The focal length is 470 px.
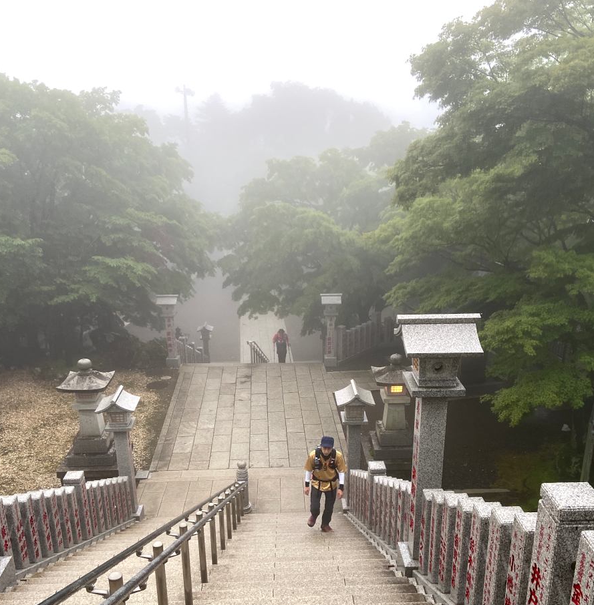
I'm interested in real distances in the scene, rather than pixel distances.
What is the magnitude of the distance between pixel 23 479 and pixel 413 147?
10132 mm

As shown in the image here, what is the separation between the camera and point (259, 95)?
172 feet

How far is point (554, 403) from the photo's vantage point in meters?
7.53

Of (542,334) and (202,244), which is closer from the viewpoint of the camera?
(542,334)

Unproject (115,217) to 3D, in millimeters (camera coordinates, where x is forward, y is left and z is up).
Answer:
(15148, 5779, 2731)

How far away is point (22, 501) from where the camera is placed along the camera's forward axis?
4894 millimetres

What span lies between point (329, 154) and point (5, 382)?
15.4m

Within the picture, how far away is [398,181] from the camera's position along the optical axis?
9.39 m

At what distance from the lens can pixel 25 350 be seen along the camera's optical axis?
1592 cm

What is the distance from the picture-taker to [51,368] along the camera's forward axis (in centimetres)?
1514

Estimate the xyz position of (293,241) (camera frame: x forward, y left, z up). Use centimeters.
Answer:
(1603, 11, 209)

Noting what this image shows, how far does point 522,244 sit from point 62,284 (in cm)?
1319

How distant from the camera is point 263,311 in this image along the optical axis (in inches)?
676

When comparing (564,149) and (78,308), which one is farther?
(78,308)

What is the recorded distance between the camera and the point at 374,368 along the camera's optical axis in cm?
1004

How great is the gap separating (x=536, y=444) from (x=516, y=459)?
88 centimetres

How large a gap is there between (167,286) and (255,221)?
13.7ft

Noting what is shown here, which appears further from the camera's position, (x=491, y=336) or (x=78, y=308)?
(x=78, y=308)

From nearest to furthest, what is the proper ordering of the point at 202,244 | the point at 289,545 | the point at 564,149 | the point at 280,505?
the point at 289,545, the point at 564,149, the point at 280,505, the point at 202,244

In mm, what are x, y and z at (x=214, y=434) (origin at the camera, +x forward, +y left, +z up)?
(11414, 1977, -3152)

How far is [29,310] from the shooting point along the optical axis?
15491mm

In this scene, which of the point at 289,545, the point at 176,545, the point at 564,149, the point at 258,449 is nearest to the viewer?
the point at 176,545

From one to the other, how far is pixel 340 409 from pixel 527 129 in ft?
18.1
